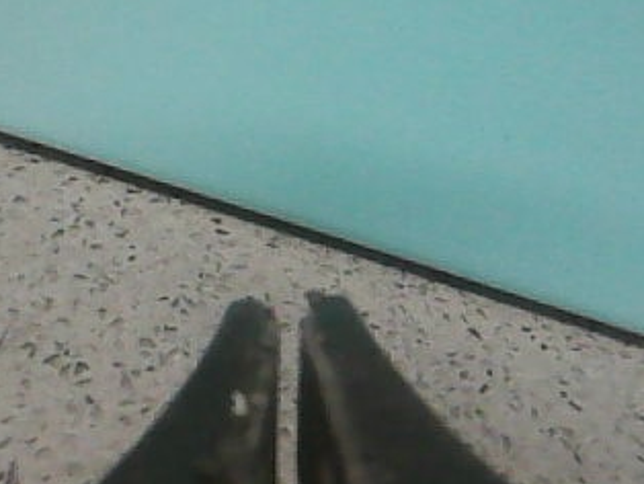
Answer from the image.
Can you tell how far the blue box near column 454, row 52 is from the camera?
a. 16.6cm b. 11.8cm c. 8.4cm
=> a
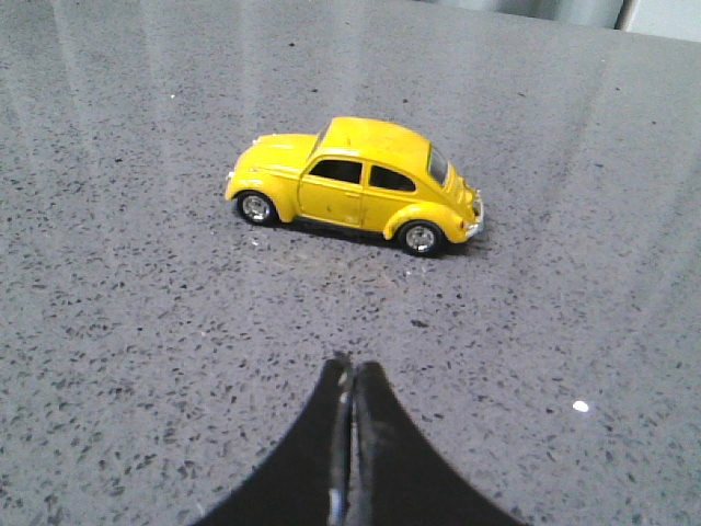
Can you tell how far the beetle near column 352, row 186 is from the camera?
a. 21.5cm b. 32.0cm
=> a
